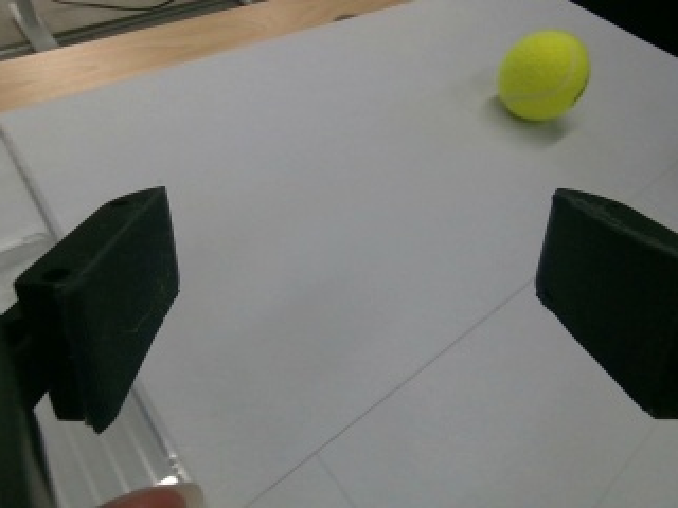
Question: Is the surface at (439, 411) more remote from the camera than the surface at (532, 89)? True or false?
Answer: false

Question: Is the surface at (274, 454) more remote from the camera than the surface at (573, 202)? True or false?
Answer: true

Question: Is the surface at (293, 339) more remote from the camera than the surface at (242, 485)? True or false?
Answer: true

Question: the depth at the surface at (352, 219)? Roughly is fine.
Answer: around 29 cm

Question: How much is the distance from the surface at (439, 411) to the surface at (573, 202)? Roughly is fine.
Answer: around 15 cm

